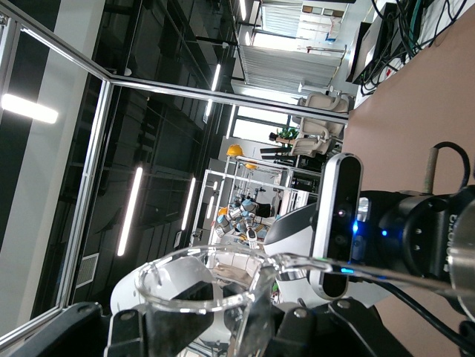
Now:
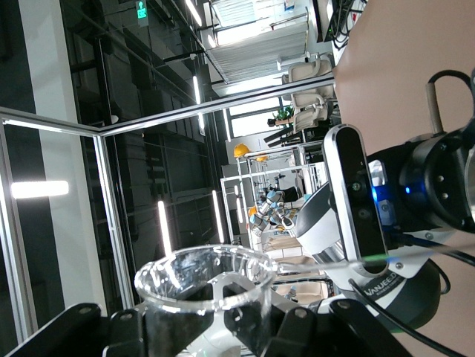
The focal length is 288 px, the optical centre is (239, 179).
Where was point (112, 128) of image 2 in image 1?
[123, 79]
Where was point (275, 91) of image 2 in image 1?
[289, 108]
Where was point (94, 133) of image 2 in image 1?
[105, 77]
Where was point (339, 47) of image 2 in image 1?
[364, 93]
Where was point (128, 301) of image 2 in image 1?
[73, 251]
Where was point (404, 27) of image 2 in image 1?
[429, 99]
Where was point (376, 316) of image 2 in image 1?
hidden
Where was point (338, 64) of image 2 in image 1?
[357, 108]
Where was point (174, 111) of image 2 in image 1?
[186, 88]
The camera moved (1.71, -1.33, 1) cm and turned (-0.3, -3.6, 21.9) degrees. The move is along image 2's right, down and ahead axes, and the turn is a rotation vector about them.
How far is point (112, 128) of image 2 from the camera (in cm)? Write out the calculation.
In image 1: (123, 79)
Lens distortion: small
With the camera's turn undone = (123, 79) rotated by (0.3, 3.6, -21.9) degrees = (115, 126)
Disparity in x = 115 - 112 = 3 px, too small to triangulate
Depth ~ 137.7 cm
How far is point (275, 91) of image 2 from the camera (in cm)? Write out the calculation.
In image 1: (289, 108)
Lens distortion: small
With the camera's turn undone = (289, 108) rotated by (0.3, 3.6, -21.9) degrees = (277, 89)
Disparity in x = 277 - 275 = 2 px, too small to triangulate
Depth ~ 127.2 cm
